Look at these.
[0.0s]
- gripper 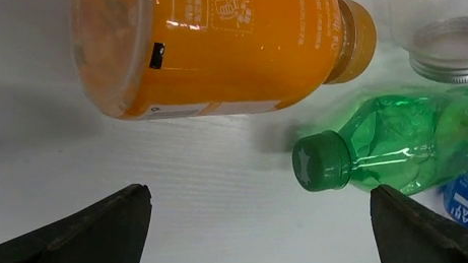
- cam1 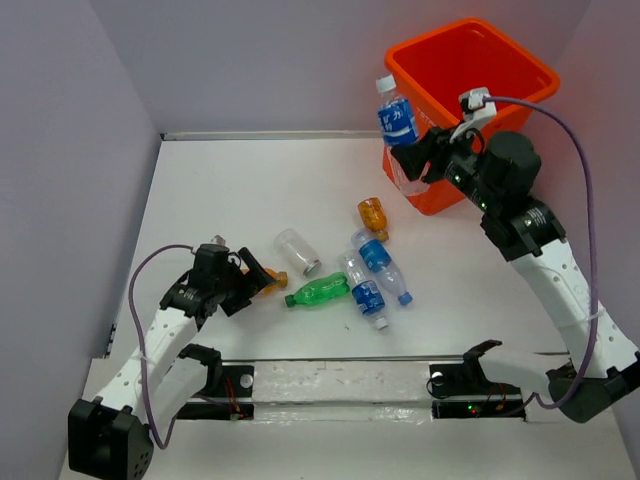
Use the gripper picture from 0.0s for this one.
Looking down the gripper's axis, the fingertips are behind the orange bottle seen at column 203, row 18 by 0.8 cm.
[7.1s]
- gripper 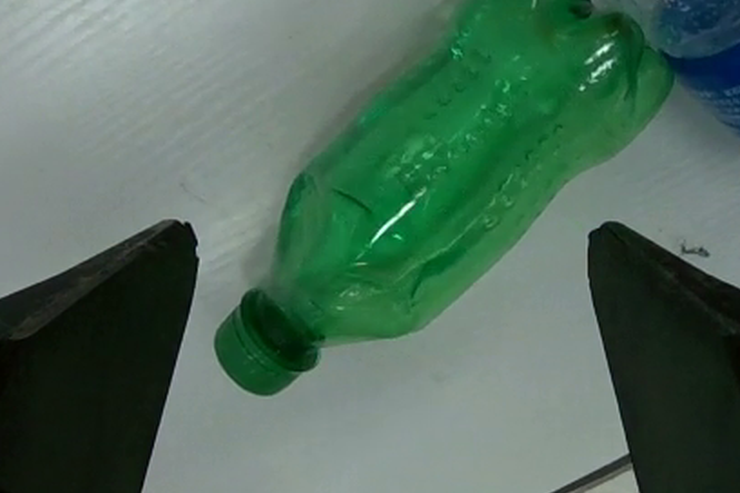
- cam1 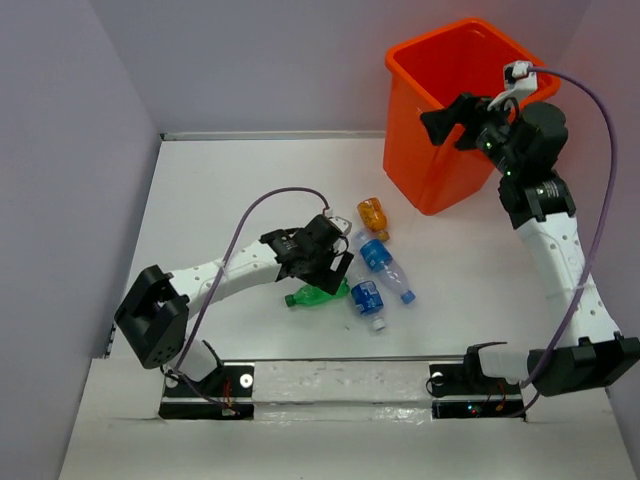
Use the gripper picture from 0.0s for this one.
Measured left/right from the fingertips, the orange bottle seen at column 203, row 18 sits 1.3 cm to the left.
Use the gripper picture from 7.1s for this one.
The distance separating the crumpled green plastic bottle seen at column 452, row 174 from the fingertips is 5.3 cm.
